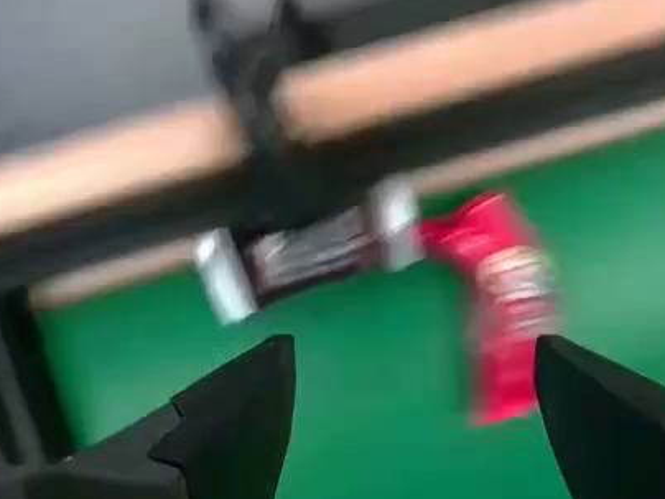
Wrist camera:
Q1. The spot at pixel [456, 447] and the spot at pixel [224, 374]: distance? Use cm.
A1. 14.5 centimeters

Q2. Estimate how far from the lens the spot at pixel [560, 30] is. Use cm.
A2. 19.2 centimeters

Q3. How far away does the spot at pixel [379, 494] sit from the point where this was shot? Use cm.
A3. 20.3 centimeters

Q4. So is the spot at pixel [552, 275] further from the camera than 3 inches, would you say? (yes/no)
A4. yes

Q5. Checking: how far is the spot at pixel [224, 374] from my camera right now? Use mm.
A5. 85 millimeters

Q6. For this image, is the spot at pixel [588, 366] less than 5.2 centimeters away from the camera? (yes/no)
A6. no

